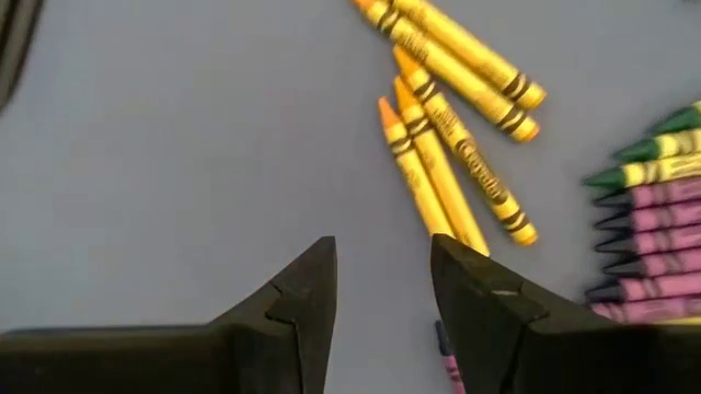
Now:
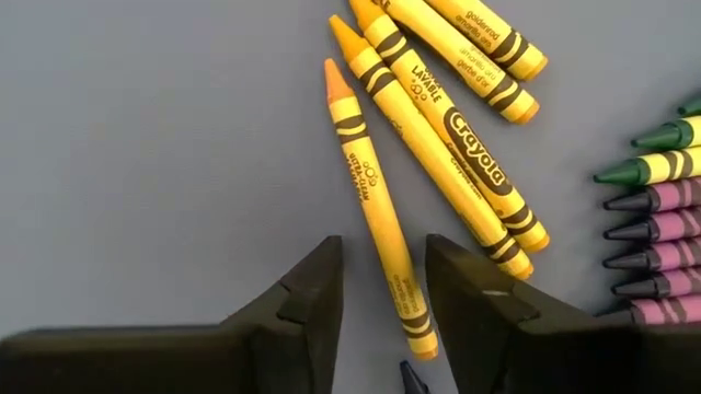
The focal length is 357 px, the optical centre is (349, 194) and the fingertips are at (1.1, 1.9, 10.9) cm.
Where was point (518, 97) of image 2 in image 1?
[523, 123]
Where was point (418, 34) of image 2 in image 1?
[447, 79]
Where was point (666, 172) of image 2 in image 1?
[640, 178]
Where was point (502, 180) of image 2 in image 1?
[496, 194]
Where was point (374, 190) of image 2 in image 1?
[419, 191]
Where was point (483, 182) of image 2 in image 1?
[483, 195]
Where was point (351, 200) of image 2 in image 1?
[404, 199]
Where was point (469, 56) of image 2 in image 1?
[485, 94]
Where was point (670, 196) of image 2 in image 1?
[645, 196]
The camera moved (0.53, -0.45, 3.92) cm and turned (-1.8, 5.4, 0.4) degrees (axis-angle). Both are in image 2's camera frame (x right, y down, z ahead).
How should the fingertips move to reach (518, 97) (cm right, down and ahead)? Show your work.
Same point in image 1: (523, 123)
Lens distortion: small
With the camera's turn undone = (523, 123) rotated by (1.8, -5.4, -0.4) degrees = (484, 113)
Disparity in x = 484 − 518 = -34 px
Pixels from centre = 484 − 349 = 135 px
Depth = (focal length × move right − pixels from centre × move ahead) / disparity = (357 × 0.53 − 135 × 3.92) / (-34) = (189.21 − 529.2) / (-34) = -339.99 / (-34) = 10.0 cm
Right of the camera = (x − centre x) × depth / focal length = (518 − 349) × 10.0 / 357 = 4.7 cm
Down from the camera = (y − centre y) × depth / focal length = (97 − 194) × 10.0 / 357 = -2.7 cm
Offset = (right, down, depth) − fingertips = (4.7, -2.7, 10.0) − (1.1, 1.9, 10.9) = (3.6, -4.6, -0.9) cm
Between the fingers? no
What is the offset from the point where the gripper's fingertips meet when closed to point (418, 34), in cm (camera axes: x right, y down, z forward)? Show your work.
Same point in image 1: (447, 79)
Lens distortion: small
With the camera's turn undone = (447, 79) rotated by (1.8, -5.4, -0.4) degrees = (412, 68)
Disparity in y = 68 − 34 = 34 px
Pixels from centre = 68 − 194 = -126 px
Depth = (focal length × move down − pixels from centre × move ahead) / disparity = (357 × (-0.45) − (-126) × 3.92) / 34 = (-160.65 − (-493.92)) / 34 = 333.27 / 34 = 9.8 cm
Right of the camera = (x − centre x) × depth / focal length = (418 − 349) × 9.8 / 357 = 1.9 cm
Down from the camera = (y − centre y) × depth / focal length = (34 − 194) × 9.8 / 357 = -4.4 cm
Offset = (right, down, depth) − fingertips = (1.9, -4.4, 9.8) − (1.1, 1.9, 10.9) = (0.8, -6.3, -1.1) cm
Between the fingers? no
